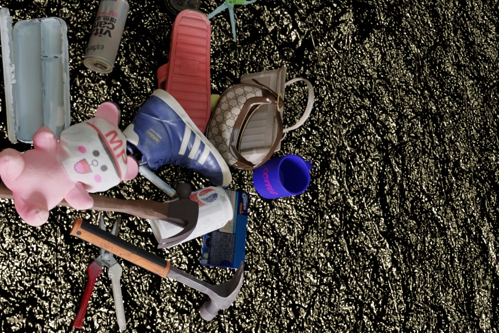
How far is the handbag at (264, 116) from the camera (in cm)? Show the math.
Opposite edges: (258, 72), (258, 163)
Physical span parallel to the image plane ~ 17.2 cm
Span in the image = 163 - 72 = 91 px
Focal length ~ 520 px
Depth = focal length * physical span / span in the image = 520 * 17.2 / 91 = 98.3 cm
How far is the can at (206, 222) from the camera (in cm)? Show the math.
Opposite edges: (152, 232), (231, 201)
Physical span parallel to the image plane ~ 15.0 cm
Span in the image = sqrt((231 - 152)**2 + (232 - 201)**2) = 85 px
Depth = focal length * physical span / span in the image = 520 * 15.0 / 85 = 91.8 cm
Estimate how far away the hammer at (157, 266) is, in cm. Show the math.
Opposite edges: (70, 233), (242, 282)
Physical span parallel to the image plane ~ 30.4 cm
Span in the image = sqrt((242 - 70)**2 + (282 - 233)**2) = 179 px
Depth = focal length * physical span / span in the image = 520 * 30.4 / 179 = 88.3 cm
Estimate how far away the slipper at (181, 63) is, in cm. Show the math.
Opposite edges: (198, 11), (198, 128)
Physical span parallel to the image plane ~ 22.3 cm
Span in the image = 128 - 11 = 117 px
Depth = focal length * physical span / span in the image = 520 * 22.3 / 117 = 99.1 cm
